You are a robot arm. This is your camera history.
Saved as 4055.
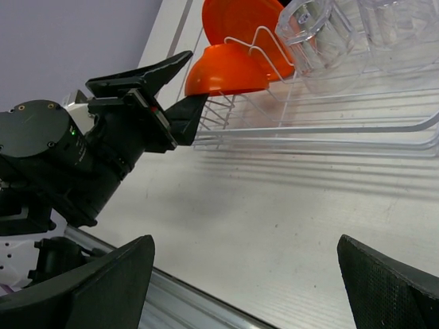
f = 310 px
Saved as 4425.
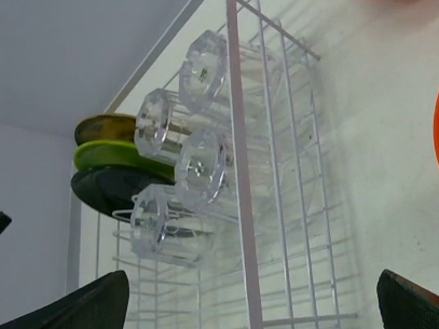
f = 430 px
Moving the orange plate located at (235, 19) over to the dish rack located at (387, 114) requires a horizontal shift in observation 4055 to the right.
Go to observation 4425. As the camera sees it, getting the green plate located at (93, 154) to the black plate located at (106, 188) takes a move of 0.3 inches to the right, 1.5 inches down and 0.8 inches forward.
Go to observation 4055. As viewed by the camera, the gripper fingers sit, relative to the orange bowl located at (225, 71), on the right.
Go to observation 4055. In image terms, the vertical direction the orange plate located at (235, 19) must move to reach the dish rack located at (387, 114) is down.
